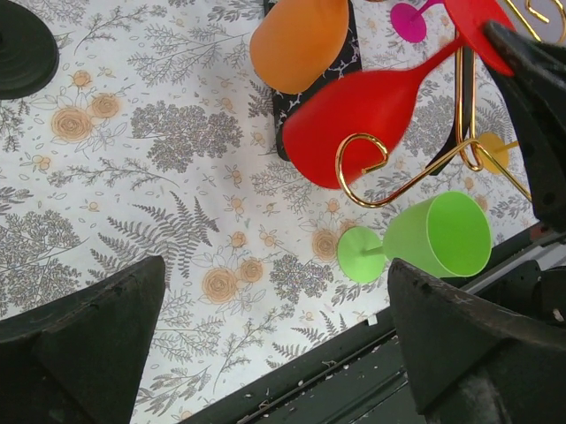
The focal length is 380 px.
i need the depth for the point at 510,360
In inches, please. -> 2.7
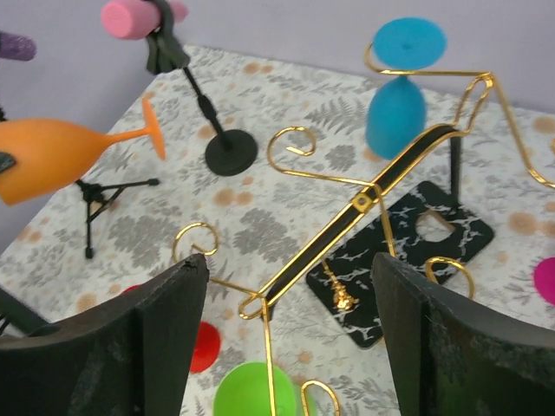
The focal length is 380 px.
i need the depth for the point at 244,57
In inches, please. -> 35.9
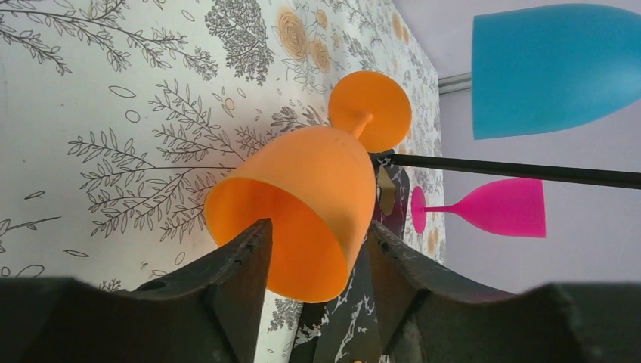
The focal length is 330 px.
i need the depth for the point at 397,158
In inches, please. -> 14.5
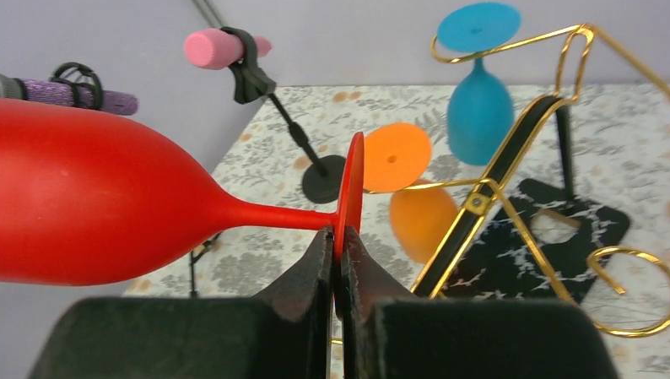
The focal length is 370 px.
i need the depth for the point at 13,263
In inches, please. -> 5.4
